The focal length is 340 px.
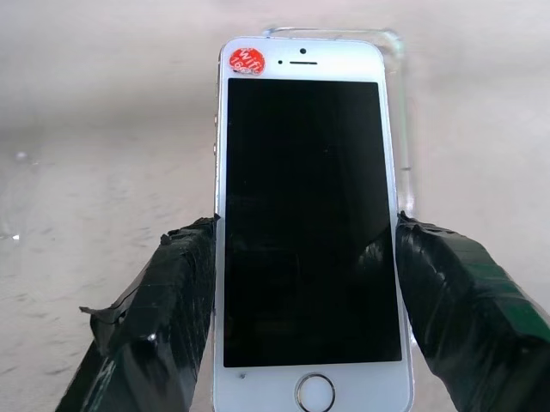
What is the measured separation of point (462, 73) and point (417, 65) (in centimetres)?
1.8

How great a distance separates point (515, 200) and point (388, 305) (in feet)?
0.227

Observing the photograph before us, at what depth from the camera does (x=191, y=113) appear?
0.415 ft

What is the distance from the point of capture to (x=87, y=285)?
0.111 meters

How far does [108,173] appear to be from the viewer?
0.120m

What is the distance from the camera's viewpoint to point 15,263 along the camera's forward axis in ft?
0.369

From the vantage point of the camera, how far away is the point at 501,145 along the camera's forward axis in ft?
0.417

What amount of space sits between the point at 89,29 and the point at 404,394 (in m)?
0.166

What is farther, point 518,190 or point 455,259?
point 518,190

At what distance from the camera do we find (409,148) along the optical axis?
0.411 ft

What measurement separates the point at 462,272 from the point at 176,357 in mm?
57

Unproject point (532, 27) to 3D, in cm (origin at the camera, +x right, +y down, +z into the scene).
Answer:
(10.8, -7.4, 13.8)

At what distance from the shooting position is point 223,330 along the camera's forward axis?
0.309ft

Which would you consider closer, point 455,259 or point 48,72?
point 455,259

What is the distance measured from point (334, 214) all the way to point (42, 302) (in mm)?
98

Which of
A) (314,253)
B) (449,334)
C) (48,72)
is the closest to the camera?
(449,334)

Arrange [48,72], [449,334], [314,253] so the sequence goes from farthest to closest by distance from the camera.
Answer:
[48,72]
[314,253]
[449,334]

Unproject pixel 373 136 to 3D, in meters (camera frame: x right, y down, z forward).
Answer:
(0.033, -0.022, 0.109)

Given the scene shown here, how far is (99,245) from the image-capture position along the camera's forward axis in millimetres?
114

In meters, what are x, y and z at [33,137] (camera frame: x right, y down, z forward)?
(-0.087, -0.025, 0.122)

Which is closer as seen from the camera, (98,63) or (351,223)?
(351,223)

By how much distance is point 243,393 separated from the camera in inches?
3.58

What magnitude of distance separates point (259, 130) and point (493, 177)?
0.088 meters
